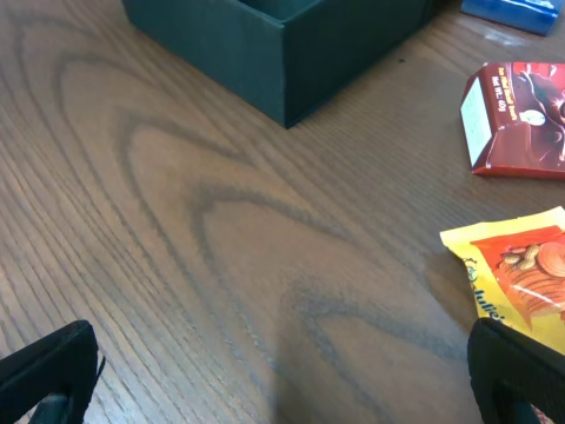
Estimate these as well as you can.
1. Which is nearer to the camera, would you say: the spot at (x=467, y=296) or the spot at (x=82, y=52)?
The spot at (x=467, y=296).
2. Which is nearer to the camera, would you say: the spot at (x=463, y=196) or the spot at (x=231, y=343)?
The spot at (x=231, y=343).
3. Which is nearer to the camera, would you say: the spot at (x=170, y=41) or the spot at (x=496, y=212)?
The spot at (x=496, y=212).
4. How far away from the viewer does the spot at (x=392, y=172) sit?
It's about 253 mm away.
